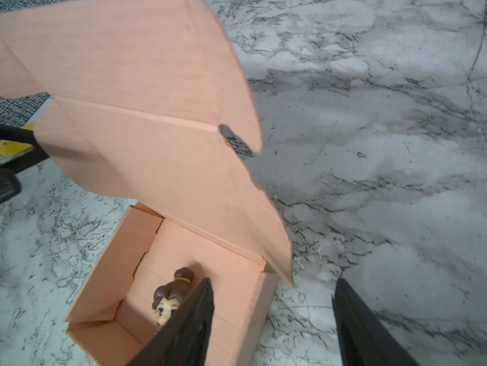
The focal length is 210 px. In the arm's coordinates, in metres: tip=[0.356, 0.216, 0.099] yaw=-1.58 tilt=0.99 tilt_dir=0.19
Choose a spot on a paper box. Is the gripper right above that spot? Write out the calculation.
Paper box: at (132, 60)
Where the gripper would land: (307, 293)
Gap right in the image ~ -0.033 m
Gap up in the image ~ 0.068 m
Image right, in the arm's axes = (cos(yaw), sin(yaw)) = (cos(-1.58), sin(-1.58)) = (-0.009, -1.000)
Image up, in the arm's axes = (-sin(yaw), cos(yaw)) = (1.000, -0.009)
Move = gap right * image right + gap up * image up = -0.033 * (-0.009, -1.000) + 0.068 * (1.000, -0.009) = (0.068, 0.032) m
New position = tip + move = (0.356, 0.216) + (0.068, 0.032) = (0.424, 0.248) m
Distance to move = sqrt(0.068**2 + 0.032**2) = 0.075 m
Lined up (within 0.02 m)? 0.075 >= 0.02, so no
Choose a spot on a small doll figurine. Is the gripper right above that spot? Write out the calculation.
Small doll figurine: at (171, 293)
Where the gripper would land: (307, 293)
Gap right in the image ~ -0.102 m
Gap up in the image ~ -0.001 m
Image right, in the arm's axes = (cos(yaw), sin(yaw)) = (cos(-1.58), sin(-1.58)) = (-0.009, -1.000)
Image up, in the arm's axes = (-sin(yaw), cos(yaw)) = (1.000, -0.009)
Move = gap right * image right + gap up * image up = -0.102 * (-0.009, -1.000) + (-0.001) * (1.000, -0.009) = (0.000, 0.102) m
New position = tip + move = (0.356, 0.216) + (0.000, 0.102) = (0.356, 0.318) m
Distance to move = sqrt(0.000**2 + 0.102**2) = 0.102 m
Lined up (within 0.02 m)? 0.102 >= 0.02, so no
